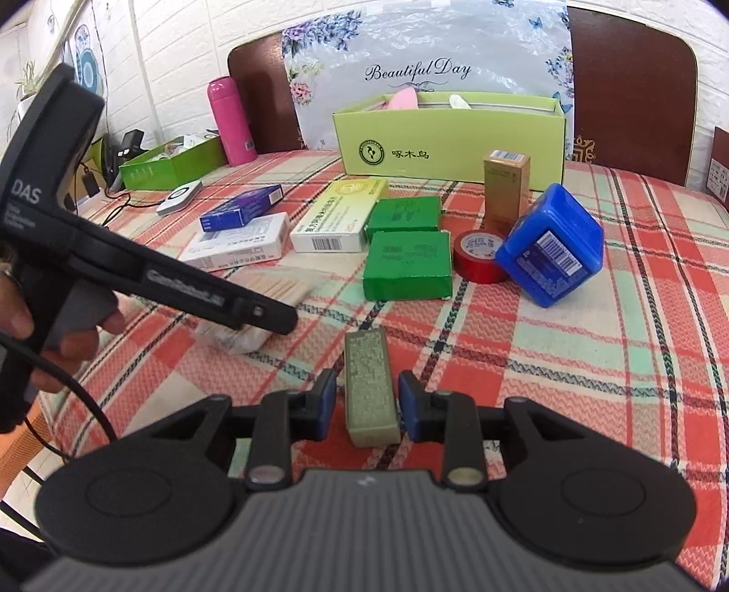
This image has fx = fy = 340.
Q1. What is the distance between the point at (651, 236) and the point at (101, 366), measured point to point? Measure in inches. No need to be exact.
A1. 21in

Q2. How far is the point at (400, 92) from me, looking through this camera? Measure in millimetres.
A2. 453mm

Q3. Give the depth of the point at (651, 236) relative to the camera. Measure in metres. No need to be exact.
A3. 0.25m

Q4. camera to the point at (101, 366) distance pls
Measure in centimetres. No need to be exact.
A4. 22cm

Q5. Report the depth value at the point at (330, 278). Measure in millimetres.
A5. 264mm

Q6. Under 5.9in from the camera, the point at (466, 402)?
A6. yep

